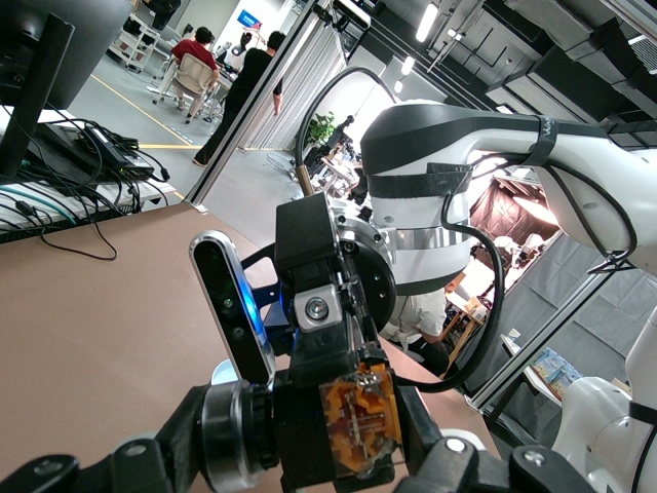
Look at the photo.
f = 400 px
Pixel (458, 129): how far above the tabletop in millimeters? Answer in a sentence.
Pixel (458, 129) is 536 mm above the tabletop.
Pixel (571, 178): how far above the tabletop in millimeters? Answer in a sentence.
Pixel (571, 178) is 580 mm above the tabletop.
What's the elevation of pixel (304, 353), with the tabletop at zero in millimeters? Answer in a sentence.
Relative to the tabletop, the height of pixel (304, 353) is 400 mm.
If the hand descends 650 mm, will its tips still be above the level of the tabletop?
Nope
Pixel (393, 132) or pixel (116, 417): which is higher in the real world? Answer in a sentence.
Of pixel (393, 132) and pixel (116, 417), pixel (393, 132) is higher.
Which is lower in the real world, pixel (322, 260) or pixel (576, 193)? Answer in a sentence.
Of pixel (322, 260) and pixel (576, 193), pixel (322, 260) is lower.
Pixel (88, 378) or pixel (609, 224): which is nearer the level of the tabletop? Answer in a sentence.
Of pixel (88, 378) and pixel (609, 224), pixel (88, 378) is lower.
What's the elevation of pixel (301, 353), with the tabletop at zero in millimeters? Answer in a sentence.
Measured up from the tabletop, pixel (301, 353) is at 399 mm.
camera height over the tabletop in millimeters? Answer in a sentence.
The camera is 469 mm above the tabletop.
